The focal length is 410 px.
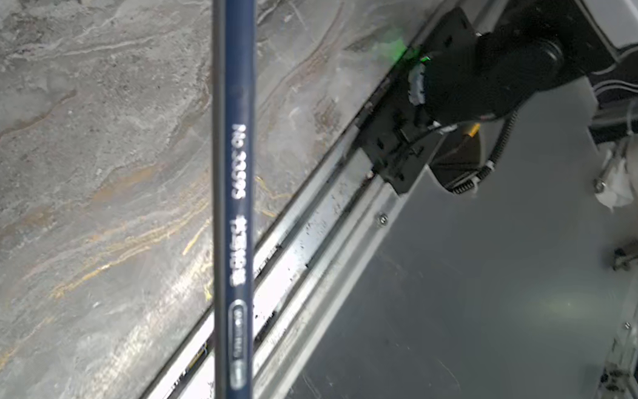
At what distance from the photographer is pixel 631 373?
62.5 centimetres

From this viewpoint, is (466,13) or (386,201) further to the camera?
(466,13)

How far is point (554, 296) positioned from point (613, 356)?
0.173 meters

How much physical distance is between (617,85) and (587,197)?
146 millimetres

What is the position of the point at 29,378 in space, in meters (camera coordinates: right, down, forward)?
(-0.161, 0.093, 0.192)

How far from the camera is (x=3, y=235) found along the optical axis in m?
0.192

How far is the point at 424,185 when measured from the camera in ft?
1.365

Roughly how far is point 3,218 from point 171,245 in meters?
0.098

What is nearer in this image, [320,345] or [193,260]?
[193,260]

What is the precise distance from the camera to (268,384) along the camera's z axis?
0.941 feet

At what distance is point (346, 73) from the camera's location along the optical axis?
37.0 cm

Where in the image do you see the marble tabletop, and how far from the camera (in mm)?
(44, 143), 211 mm

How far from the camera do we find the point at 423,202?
413 mm

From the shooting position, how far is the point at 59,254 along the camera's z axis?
0.687ft

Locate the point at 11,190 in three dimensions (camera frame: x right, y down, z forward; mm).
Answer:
(-170, -5, 198)

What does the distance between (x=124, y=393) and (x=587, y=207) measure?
2.031 feet

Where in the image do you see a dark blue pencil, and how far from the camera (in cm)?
(234,175), 6.4 cm

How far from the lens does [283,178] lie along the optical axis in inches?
12.49

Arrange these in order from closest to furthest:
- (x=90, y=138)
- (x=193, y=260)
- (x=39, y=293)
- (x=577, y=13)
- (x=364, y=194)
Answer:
(x=39, y=293) → (x=90, y=138) → (x=193, y=260) → (x=577, y=13) → (x=364, y=194)
